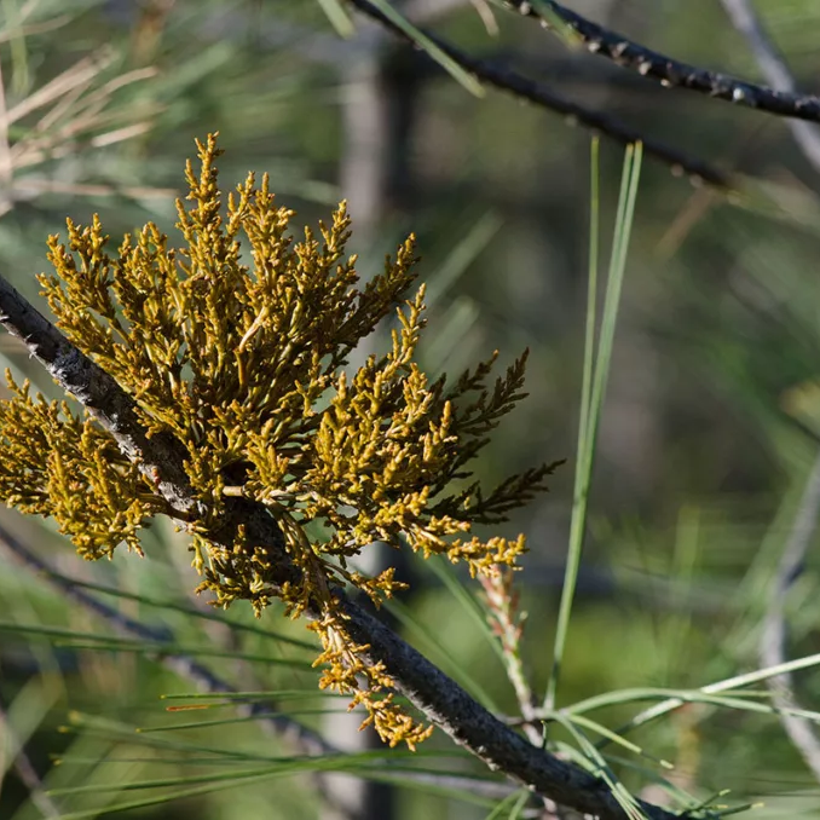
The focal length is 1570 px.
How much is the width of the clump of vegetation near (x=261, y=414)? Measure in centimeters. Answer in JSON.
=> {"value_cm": 13.5}
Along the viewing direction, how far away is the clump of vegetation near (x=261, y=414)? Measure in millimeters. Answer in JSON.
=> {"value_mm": 399}
